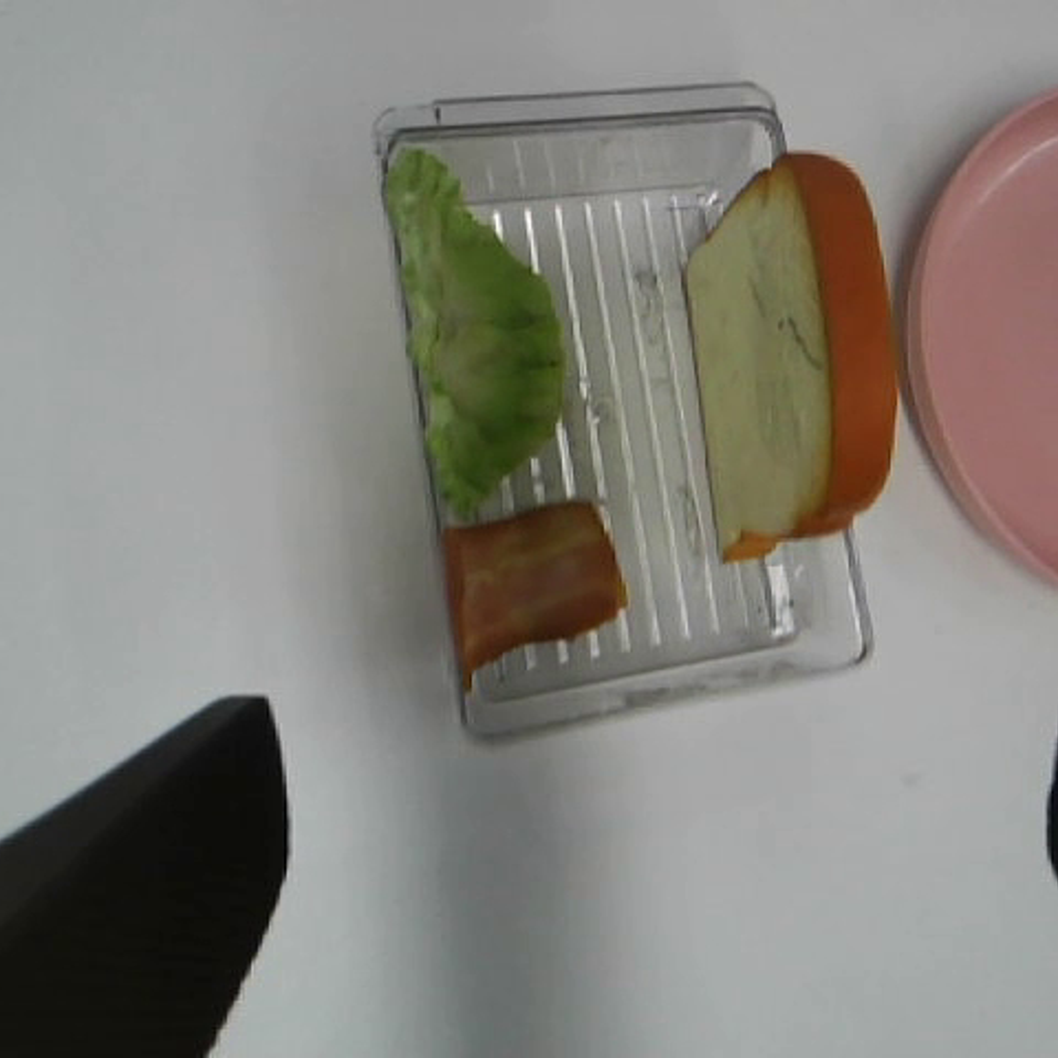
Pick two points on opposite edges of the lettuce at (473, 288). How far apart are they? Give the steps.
Real size ≈ 10.1 cm
Endpoints: (451, 173), (510, 469)
Size in pixels = sqrt((510 - 451)^2 + (469 - 173)^2) = 302 px
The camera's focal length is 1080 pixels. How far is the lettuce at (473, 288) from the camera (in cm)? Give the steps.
Depth = focal length * real size / size in pixels = 1080 * 10.1 / 302 = 36.1 cm
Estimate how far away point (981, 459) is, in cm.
41.6
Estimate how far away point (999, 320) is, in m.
0.426
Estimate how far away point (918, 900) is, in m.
0.396
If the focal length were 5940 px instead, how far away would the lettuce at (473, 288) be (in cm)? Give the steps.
Depth = focal length * real size / size in pixels = 5940 * 10.1 / 302 = 198.7 cm
